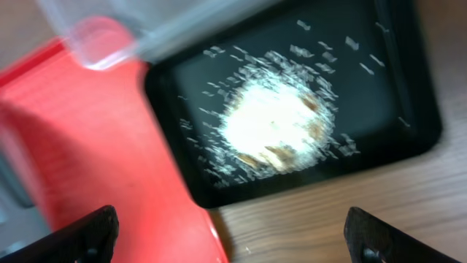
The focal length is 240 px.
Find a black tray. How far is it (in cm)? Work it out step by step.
Pixel: (387, 115)
Opposite edges: (162, 128), (425, 59)
Size in pixels = √((425 - 162)² + (128 - 59)²) = 272 px
Real size ≈ 26.9 cm
Distance from the camera = focal length × real size / size in pixels = 240 × 26.9 / 272 = 23.7 cm
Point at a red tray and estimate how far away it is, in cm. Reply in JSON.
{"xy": [85, 146], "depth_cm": 35.6}
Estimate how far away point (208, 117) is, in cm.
29.7
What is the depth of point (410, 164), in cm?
26.2
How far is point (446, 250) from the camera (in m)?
0.280
